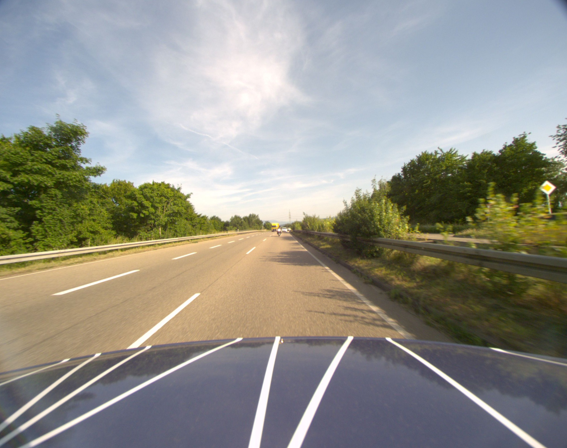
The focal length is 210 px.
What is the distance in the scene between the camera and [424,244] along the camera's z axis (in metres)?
5.99

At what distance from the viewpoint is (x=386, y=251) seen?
6.65 m

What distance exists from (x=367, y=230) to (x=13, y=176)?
1697cm

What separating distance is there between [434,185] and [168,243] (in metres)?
38.2

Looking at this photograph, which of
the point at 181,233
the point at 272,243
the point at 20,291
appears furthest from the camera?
the point at 181,233

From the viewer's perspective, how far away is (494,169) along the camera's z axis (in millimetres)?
28122

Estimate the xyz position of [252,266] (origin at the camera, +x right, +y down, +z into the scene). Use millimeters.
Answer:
(-1349, 1847, 9163)

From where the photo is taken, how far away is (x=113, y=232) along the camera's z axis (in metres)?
20.6

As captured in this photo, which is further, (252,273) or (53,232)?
(53,232)

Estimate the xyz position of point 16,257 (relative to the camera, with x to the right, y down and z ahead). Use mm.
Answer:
(-12964, 1645, 10017)

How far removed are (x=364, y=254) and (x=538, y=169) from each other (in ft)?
115

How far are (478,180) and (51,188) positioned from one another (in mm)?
39791

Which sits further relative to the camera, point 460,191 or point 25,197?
point 460,191

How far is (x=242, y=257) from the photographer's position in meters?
11.8

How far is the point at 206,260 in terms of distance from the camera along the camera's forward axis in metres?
11.1

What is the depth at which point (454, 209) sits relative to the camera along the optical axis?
2852 centimetres

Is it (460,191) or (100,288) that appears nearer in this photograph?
(100,288)

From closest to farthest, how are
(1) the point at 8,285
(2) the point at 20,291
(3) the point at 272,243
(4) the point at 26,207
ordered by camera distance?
(2) the point at 20,291
(1) the point at 8,285
(4) the point at 26,207
(3) the point at 272,243

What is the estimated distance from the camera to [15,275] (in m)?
8.00

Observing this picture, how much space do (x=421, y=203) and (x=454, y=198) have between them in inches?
314

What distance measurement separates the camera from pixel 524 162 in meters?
25.1

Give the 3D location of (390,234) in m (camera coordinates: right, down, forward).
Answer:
(3.58, 0.36, 7.35)

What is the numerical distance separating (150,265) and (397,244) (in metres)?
10.8
